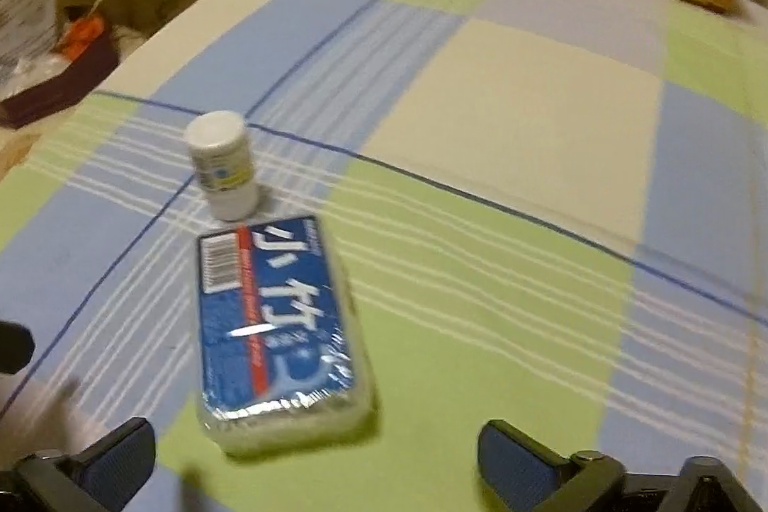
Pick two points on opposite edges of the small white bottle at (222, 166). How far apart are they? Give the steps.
Real size ≈ 2.4 cm
Opposite edges: (196, 172), (251, 160)
Size in pixels = √((251 − 196)² + (172 − 160)²) = 56 px
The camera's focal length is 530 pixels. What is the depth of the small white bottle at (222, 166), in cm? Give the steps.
Depth = focal length × real size / size in pixels = 530 × 2.4 / 56 = 22.7 cm
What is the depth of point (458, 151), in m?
0.252
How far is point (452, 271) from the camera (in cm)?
21.4
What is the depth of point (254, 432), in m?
0.158
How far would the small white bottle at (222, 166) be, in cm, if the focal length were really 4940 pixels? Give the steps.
Depth = focal length × real size / size in pixels = 4940 × 2.4 / 56 = 211.7 cm
